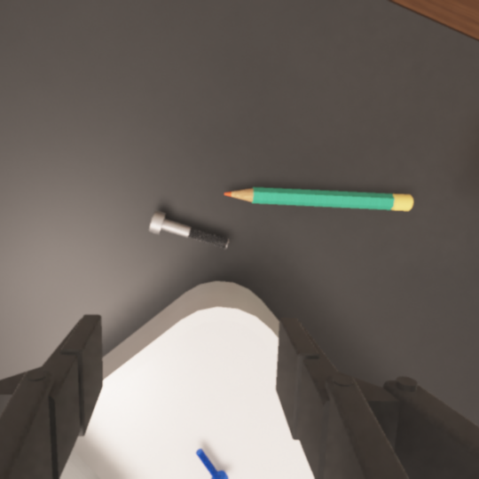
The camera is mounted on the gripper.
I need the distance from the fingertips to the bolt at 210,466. 0.225 m
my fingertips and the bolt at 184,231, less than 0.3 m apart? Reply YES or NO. YES
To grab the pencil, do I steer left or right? right
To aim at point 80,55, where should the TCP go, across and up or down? left by 0.072 m, then up by 0.127 m
